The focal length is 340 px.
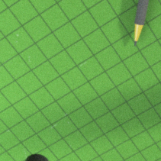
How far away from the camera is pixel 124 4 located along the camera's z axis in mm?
335

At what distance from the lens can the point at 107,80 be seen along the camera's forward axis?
1.213 ft

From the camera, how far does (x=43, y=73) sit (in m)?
0.373

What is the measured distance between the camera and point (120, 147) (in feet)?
1.321
